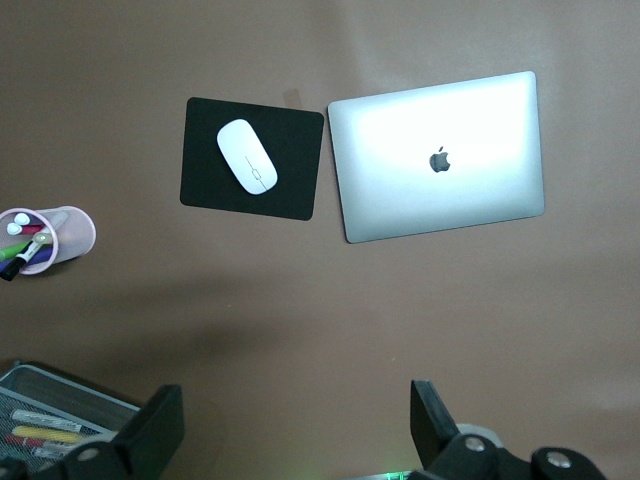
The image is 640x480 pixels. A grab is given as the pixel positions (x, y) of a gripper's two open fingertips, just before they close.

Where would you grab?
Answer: [[226, 169], [270, 144]]

